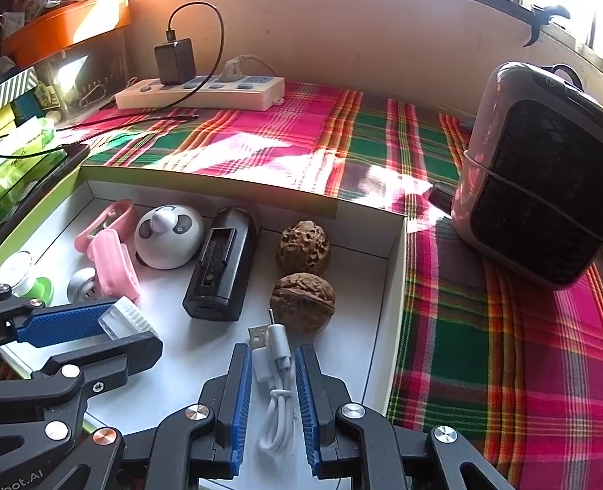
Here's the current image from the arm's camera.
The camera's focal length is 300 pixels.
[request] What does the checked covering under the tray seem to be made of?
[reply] It seems to be made of woven fabric.
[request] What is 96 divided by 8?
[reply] 96 divided by 8 is 12.
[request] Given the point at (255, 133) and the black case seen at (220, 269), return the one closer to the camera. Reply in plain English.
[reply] The black case seen at (220, 269), by the look of it.
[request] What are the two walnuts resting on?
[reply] They are resting on the white inside of a shallow box or tray.
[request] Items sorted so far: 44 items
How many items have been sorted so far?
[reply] So far, 44 items have been sorted.
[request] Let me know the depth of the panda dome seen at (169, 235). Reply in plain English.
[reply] I'd say 16.1 cm.
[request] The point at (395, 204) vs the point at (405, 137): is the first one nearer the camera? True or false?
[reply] true
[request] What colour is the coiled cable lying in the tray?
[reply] The coiled cable is white.
